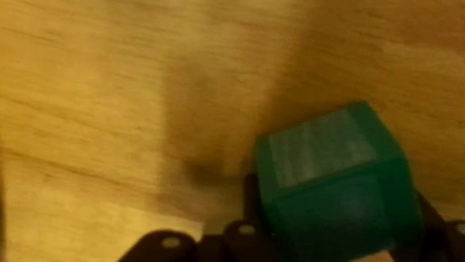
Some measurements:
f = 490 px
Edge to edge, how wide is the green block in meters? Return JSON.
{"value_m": 0.04}
